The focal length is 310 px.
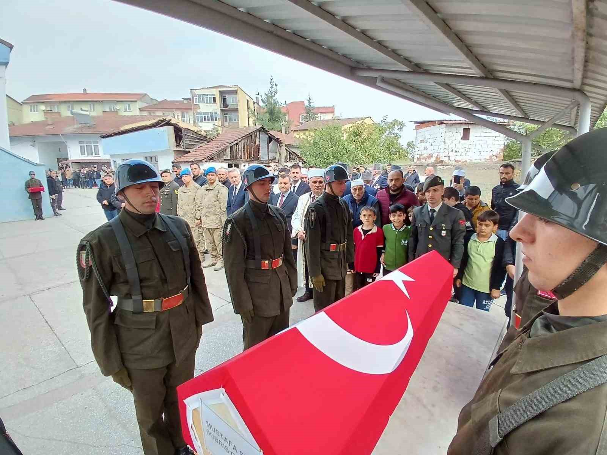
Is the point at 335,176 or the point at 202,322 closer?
the point at 202,322

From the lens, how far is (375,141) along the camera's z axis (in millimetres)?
26047

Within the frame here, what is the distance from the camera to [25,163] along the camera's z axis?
11352 mm

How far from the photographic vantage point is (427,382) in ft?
6.12

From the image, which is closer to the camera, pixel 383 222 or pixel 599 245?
pixel 599 245

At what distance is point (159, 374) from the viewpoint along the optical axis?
6.20 ft

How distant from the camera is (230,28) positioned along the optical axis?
8.71 ft

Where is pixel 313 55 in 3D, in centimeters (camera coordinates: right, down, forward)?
(12, -199, 355)

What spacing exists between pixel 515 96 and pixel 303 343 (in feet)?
19.4

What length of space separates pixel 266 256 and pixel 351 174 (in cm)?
1374

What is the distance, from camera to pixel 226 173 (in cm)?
702

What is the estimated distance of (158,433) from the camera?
1900 mm

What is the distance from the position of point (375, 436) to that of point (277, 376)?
22.5 inches

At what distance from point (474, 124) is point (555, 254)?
27124mm

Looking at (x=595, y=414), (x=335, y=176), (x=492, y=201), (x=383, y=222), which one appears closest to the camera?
(x=595, y=414)

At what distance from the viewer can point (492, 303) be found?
3.73 metres

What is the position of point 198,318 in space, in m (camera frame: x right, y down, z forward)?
(-0.73, 0.64, 2.13)

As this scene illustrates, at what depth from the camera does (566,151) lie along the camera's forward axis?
0.73 m

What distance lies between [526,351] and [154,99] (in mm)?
78023

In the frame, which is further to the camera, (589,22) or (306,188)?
(306,188)

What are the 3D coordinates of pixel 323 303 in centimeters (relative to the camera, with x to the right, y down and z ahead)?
(22, 88, 352)

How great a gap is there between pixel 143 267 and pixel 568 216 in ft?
6.28

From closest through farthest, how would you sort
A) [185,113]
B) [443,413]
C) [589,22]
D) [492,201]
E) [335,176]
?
[443,413] → [589,22] → [335,176] → [492,201] → [185,113]
